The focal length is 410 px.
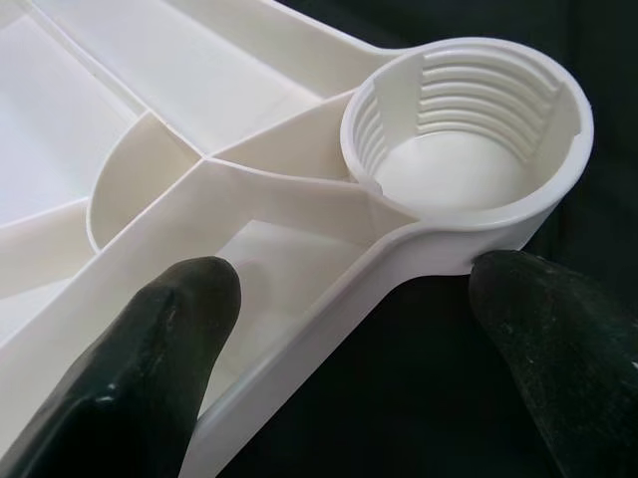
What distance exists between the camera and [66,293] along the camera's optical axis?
0.383 ft

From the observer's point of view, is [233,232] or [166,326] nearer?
[166,326]

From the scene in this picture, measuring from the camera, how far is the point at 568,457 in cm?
6.3

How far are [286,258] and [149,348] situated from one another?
7.6 cm

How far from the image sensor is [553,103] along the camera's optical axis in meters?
0.107

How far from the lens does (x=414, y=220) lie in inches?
3.65

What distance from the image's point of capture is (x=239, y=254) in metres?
0.140

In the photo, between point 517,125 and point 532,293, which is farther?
point 517,125

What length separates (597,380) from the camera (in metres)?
0.059

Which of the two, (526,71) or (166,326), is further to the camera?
(526,71)

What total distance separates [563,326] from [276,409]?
7.5 cm

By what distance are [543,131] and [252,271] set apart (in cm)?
9.7

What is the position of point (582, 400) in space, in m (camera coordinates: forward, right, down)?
(0.062, 0.040, 0.025)

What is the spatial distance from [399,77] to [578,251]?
69mm

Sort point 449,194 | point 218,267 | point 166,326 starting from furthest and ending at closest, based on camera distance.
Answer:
point 449,194, point 218,267, point 166,326

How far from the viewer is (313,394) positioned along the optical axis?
0.103 m

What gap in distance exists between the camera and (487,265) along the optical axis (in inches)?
3.56

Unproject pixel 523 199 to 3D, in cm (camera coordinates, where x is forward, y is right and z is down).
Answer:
(9.4, 4.7, -0.9)

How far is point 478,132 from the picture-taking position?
13.1 cm

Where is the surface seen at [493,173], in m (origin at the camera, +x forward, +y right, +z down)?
(0.125, 0.053, -0.020)

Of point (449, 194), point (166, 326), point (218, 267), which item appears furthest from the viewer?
point (449, 194)

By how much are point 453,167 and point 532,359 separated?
0.072 meters

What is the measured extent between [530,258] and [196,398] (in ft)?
0.240
